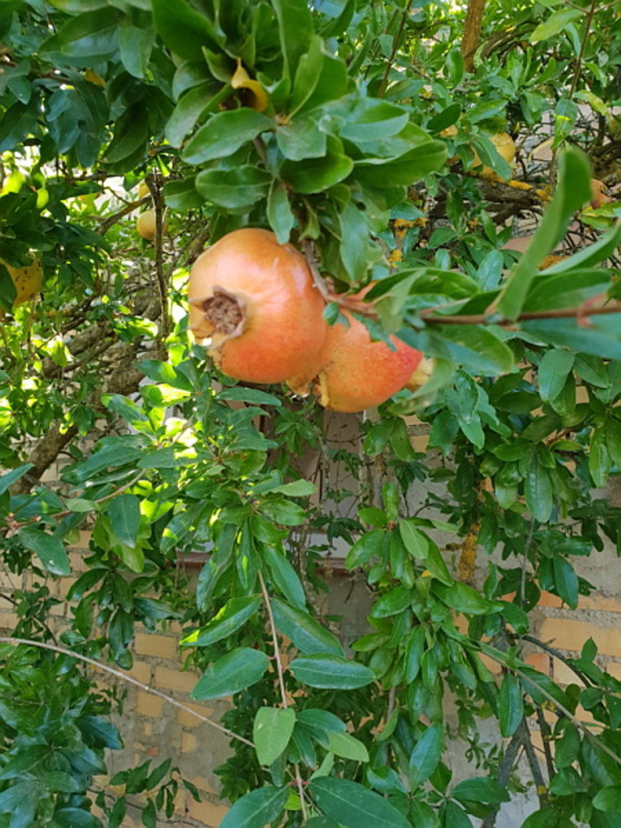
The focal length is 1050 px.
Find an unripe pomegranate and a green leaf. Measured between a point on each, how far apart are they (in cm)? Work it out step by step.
Unripe pomegranate: pixel (256, 307), depth ≈ 48.4 cm
Green leaf: pixel (547, 230), depth ≈ 38.1 cm
Difference across the image ≈ 11.3 cm
Depth difference = 48.4 − 38.1 = 10.3 cm
Total distance = √(difference across the image² + depth difference²) = √(11.3² + 10.3²) = 15.3 cm
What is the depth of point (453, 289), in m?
0.47
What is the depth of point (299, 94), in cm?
48.6
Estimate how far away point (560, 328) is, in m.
0.40
